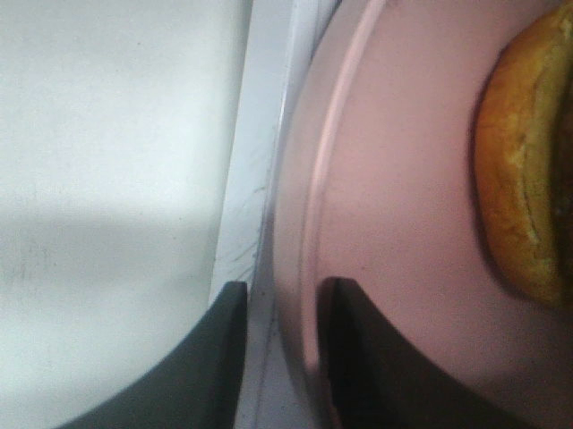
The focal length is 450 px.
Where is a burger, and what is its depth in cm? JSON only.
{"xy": [527, 161], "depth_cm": 12.7}
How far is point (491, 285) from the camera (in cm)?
16.0
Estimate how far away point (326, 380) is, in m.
0.103
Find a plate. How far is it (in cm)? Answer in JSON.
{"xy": [402, 179], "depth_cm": 13.4}
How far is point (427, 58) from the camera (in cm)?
13.0
